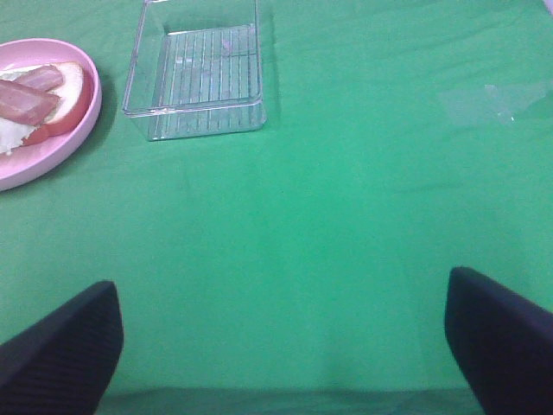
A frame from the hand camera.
[request] Give me the depth of the spot at (533, 94).
(A) 33.0 inches (B) 16.7 inches
[reply] B
[request] Give me the depth of the spot at (192, 225).
(A) 9.9 inches (B) 34.4 inches (C) 22.7 inches (D) 15.0 inches
[reply] D
[request] Give me the depth of the spot at (20, 352).
(A) 5.5 inches (B) 15.5 inches (C) 9.2 inches (D) 3.2 inches
[reply] D
[request] Give me the depth of the spot at (117, 243).
(A) 14.9 inches (B) 7.8 inches
[reply] A
[request] Give me the depth of the spot at (463, 233).
(A) 24.0 inches (B) 41.5 inches (C) 13.9 inches (D) 71.8 inches
[reply] C
[request] Give me the depth of the spot at (247, 281).
(A) 68.1 inches (B) 13.7 inches (C) 39.9 inches (D) 23.4 inches
[reply] B
[request] depth of the spot at (229, 63)
(A) 77.0 inches (B) 48.6 inches (C) 19.4 inches (D) 30.7 inches
[reply] C
